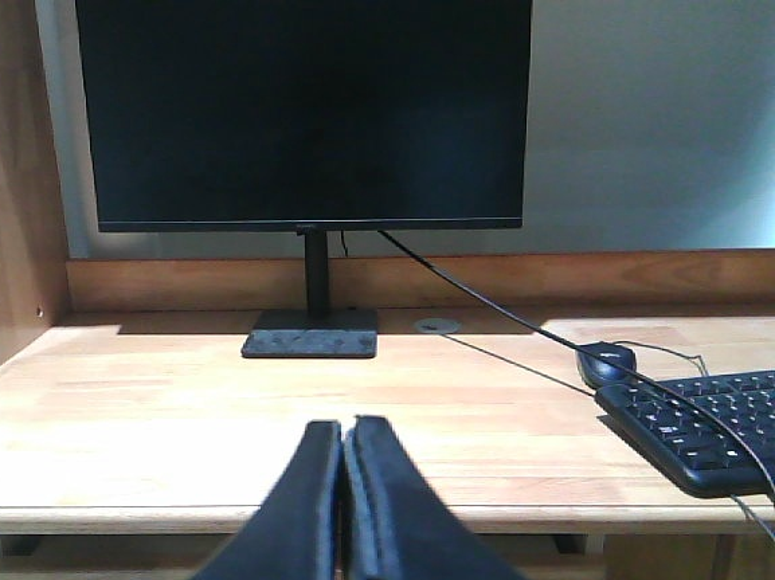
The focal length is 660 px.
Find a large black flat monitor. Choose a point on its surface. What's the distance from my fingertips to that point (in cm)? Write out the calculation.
Where the fingertips would meet: at (348, 465), depth ≈ 12.0 cm
Large black flat monitor: at (306, 108), depth ≈ 79.7 cm
Forward = object depth − fingertip depth = 79.7 − 12.0 = 67.7 cm
Right of the fingertips ≈ -4.9 cm
Down from the fingertips ≈ -25.8 cm
Distance = √(forward² + right² + down²) = √(67.7² + (-4.9)² + (-25.8)²) = 72.6 cm
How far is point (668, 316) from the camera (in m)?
0.963
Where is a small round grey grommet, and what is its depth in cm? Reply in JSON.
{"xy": [438, 325], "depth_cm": 94.2}
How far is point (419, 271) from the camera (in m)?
1.014
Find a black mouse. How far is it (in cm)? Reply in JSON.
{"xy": [609, 363], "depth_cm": 72.8}
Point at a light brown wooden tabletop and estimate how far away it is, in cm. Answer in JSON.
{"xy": [157, 418], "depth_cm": 68.5}
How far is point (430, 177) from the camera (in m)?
0.813
